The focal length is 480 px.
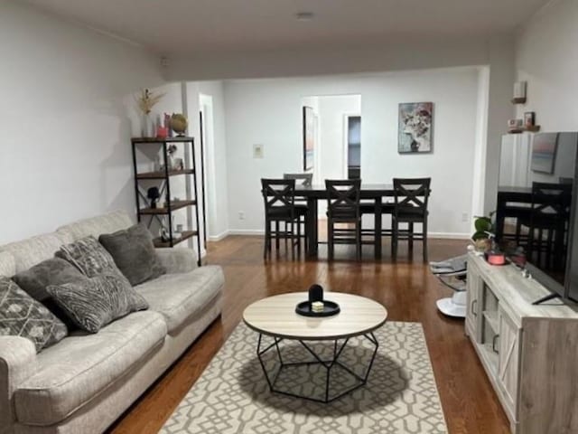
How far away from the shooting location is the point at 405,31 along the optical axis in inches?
180

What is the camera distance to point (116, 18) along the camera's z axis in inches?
156

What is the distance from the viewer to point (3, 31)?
10.6ft

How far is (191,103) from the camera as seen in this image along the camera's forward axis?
237 inches

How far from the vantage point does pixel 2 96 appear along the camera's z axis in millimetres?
3238

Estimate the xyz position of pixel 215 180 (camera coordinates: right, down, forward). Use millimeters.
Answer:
(-1135, -564, 7473)

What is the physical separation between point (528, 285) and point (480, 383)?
0.68 metres

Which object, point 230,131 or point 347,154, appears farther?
point 347,154

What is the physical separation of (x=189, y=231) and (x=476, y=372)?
11.3 ft

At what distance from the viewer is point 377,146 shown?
24.2ft

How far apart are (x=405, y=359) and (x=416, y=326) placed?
62cm

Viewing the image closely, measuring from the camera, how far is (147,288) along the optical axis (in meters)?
3.50

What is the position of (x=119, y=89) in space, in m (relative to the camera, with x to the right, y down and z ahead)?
(-1.63, -1.22, 4.66)

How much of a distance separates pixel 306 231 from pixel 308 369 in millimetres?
3336

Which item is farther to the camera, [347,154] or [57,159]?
[347,154]

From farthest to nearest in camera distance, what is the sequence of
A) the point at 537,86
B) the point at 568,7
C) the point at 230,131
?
the point at 230,131
the point at 537,86
the point at 568,7

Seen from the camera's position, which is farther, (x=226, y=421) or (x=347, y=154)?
(x=347, y=154)

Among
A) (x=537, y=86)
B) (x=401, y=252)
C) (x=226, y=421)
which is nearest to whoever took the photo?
(x=226, y=421)

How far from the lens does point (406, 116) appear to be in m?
7.18

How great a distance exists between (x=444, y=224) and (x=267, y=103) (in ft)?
10.9

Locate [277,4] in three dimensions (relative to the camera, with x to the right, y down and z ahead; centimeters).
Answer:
(-8, -158, 359)

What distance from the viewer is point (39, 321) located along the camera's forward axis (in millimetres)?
2520

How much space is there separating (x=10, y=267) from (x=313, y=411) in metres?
1.93
